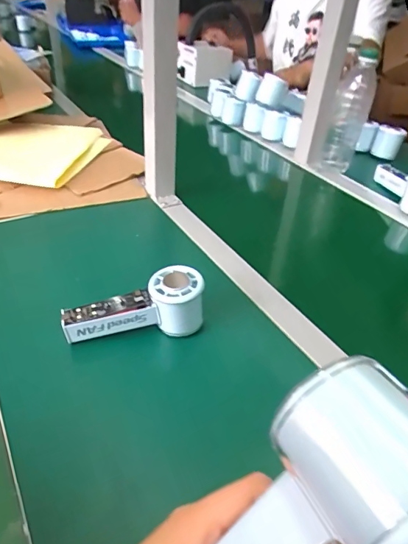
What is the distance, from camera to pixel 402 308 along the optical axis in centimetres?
112.0

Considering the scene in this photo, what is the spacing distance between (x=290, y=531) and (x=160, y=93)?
23.49 inches

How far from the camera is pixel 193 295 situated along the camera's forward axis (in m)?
0.424

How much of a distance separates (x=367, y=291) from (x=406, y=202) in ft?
1.428

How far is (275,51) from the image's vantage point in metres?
1.718

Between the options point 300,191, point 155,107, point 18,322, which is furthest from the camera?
point 300,191

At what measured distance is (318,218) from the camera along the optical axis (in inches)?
36.83

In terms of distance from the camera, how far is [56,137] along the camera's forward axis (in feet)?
2.884

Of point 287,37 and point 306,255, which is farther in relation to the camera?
point 287,37

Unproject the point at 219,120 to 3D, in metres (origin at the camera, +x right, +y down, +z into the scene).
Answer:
(0.038, -0.384, 1.054)

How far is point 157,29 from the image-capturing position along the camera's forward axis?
579mm

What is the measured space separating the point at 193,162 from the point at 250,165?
18.9 centimetres

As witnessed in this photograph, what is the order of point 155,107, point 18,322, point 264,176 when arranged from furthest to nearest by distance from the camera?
point 264,176 > point 18,322 > point 155,107

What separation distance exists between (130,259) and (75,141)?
29.0 centimetres

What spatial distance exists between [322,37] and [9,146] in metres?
0.628

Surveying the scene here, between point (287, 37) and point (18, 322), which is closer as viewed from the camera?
point (18, 322)

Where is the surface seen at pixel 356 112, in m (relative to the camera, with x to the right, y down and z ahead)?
(0.291, -0.303, 0.802)

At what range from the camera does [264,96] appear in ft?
3.118

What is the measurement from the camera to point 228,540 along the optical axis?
0.182 metres

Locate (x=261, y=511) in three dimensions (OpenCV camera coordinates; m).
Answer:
(0.024, 0.103, 0.176)

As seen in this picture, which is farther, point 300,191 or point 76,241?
point 300,191

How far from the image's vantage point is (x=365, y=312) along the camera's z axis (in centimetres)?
115.1

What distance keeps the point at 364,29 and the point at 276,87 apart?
0.593 metres
